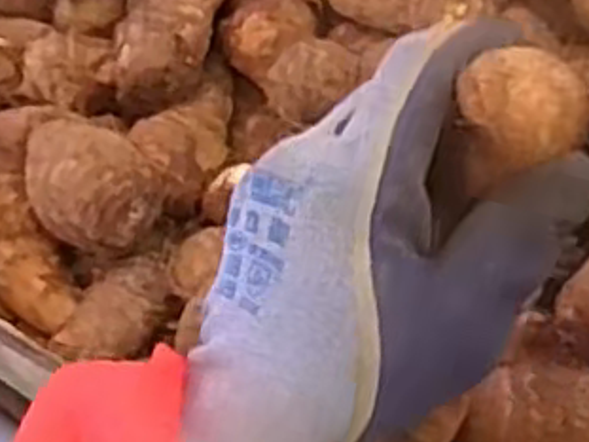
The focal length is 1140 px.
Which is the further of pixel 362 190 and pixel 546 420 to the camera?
pixel 546 420

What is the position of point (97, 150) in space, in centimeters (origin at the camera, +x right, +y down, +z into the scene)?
(-8.0, -2.9, 47.5)

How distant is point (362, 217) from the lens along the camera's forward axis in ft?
0.952

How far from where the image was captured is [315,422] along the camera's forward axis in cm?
29.5

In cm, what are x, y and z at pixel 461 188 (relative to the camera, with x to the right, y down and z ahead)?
(4.7, -0.9, 31.8)

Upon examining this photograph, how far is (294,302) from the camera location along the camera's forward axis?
29.5 cm

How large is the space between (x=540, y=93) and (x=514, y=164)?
0.81 inches

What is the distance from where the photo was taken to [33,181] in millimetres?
486

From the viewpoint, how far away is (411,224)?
0.982 feet

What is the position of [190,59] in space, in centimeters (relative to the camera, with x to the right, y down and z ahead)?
(-4.7, -7.4, 52.5)

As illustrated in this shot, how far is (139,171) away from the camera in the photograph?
1.563ft

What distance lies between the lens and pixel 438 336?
0.984 feet

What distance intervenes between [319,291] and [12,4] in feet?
1.112

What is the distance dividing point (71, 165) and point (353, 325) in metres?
0.216

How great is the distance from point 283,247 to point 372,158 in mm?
33

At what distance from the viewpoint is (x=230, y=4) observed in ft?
1.794

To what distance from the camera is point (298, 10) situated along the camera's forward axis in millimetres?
537

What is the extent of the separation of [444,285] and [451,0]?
8.43 inches

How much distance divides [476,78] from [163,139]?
0.243 m
